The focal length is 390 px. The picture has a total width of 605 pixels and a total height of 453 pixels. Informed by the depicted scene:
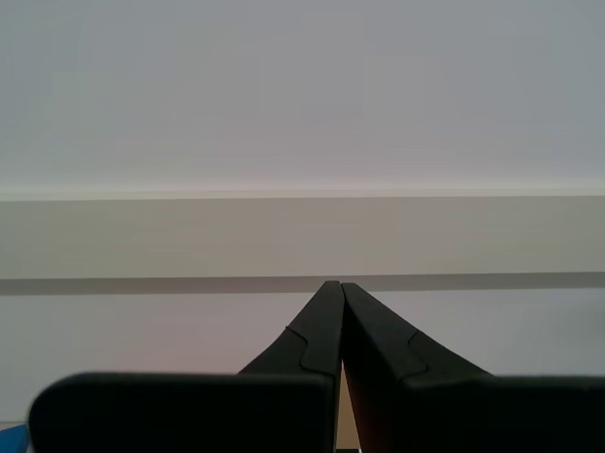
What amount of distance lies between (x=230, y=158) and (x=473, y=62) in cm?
24.0

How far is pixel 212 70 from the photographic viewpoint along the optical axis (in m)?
0.340

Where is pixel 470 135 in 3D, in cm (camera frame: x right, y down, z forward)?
(16.2, -8.8, 37.0)

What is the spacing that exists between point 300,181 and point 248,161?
0.056 m

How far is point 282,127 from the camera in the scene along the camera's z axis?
0.364 metres

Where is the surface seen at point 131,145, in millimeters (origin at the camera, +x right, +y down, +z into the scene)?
(-165, -79, 367)

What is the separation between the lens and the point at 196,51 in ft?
1.091

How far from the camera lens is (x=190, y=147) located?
1.214 ft

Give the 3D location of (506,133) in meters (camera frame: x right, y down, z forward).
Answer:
(0.197, -0.090, 0.370)

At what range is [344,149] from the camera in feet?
1.229

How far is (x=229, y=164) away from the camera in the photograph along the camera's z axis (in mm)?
378

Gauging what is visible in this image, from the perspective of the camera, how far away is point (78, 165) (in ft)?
1.230

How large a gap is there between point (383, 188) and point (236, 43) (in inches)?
7.56

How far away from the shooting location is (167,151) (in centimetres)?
37.1

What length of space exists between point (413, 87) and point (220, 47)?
0.176 metres

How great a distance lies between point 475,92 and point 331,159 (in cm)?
14.6

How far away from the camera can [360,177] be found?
385mm

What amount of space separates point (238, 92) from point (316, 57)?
76 millimetres
